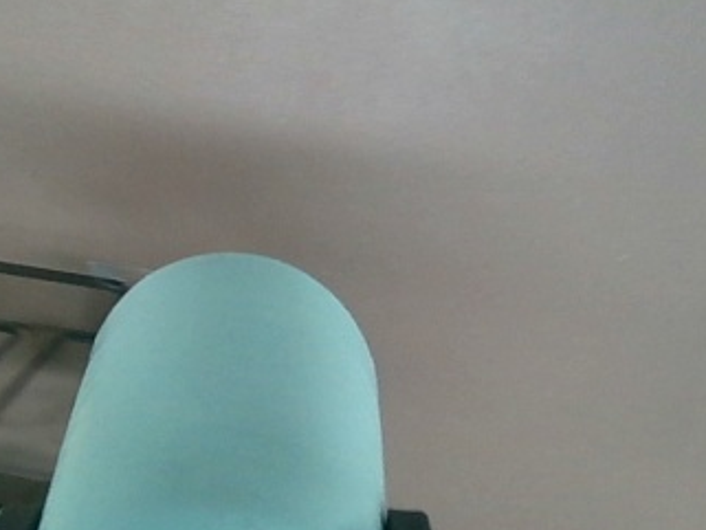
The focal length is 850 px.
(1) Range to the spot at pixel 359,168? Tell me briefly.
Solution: 0.394 meters, roughly.
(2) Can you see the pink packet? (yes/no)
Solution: no
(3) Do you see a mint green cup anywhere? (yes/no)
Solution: yes
